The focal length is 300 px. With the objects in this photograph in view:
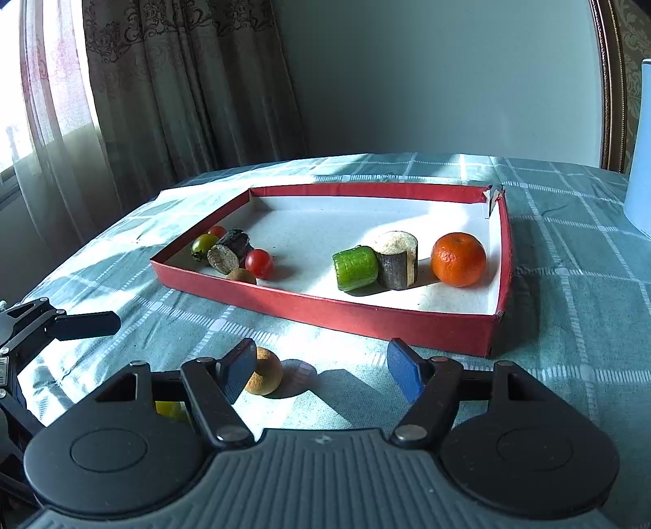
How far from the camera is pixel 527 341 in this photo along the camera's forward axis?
159mm

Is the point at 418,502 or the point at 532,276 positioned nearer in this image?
the point at 418,502

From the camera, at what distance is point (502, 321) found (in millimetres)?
179

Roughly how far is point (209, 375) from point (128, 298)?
281 millimetres

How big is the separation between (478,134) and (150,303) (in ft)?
3.38

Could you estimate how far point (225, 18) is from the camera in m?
0.87

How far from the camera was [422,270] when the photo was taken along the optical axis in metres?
0.24

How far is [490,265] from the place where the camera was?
8.79 inches

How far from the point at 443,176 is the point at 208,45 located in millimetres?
968

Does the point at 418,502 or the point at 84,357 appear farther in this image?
the point at 84,357

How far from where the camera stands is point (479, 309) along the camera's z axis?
192 millimetres

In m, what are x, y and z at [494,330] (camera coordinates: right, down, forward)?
(0.096, 0.033, 0.147)

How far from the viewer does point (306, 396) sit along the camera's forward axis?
16.8 centimetres

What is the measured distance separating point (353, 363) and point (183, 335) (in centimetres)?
14.2

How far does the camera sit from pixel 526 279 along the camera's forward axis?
204 millimetres

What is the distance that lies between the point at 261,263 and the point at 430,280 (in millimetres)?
142

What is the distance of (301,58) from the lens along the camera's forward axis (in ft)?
3.52

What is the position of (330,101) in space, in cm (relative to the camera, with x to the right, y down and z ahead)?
(3.8, -70.0, 112.5)

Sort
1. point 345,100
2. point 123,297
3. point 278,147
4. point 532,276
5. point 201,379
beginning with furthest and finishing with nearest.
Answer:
point 278,147
point 345,100
point 123,297
point 532,276
point 201,379

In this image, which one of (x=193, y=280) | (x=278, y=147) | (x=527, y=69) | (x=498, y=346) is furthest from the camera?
(x=278, y=147)

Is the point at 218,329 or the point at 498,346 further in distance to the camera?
the point at 218,329

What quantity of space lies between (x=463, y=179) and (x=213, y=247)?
0.35 m

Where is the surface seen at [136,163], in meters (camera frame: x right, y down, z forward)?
(-0.629, -0.366, 0.856)
